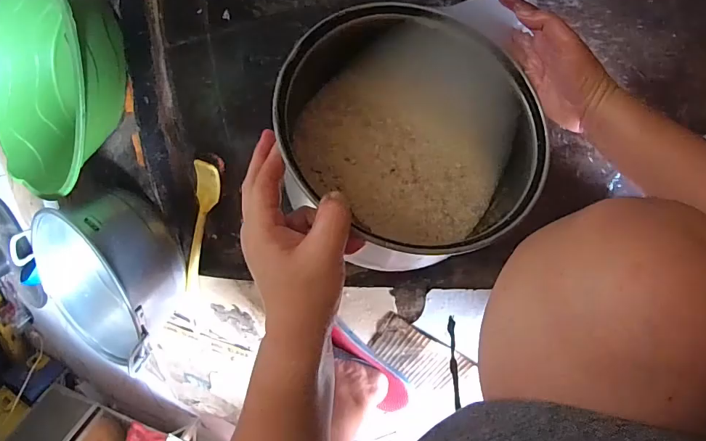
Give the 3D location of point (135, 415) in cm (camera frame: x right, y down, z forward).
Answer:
(-79.3, 68.0, 133.7)

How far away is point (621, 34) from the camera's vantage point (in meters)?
0.423

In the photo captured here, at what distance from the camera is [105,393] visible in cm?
138.7

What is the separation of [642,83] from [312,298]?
45.6 centimetres

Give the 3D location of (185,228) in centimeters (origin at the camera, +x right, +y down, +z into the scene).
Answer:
(-30.5, 1.6, 77.0)

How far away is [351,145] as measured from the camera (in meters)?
0.439

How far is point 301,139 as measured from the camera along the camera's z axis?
0.443 metres

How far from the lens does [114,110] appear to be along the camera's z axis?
64.3cm

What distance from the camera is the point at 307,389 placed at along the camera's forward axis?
0.286 m

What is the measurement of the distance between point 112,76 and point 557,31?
2.006 ft

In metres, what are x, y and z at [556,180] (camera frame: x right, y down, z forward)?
(0.256, -0.050, 0.523)

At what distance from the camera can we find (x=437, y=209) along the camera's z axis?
1.434 feet

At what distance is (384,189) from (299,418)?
0.231 metres

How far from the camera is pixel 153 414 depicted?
4.112 ft

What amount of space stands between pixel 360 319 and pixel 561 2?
515mm

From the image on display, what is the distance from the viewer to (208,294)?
78.0 centimetres
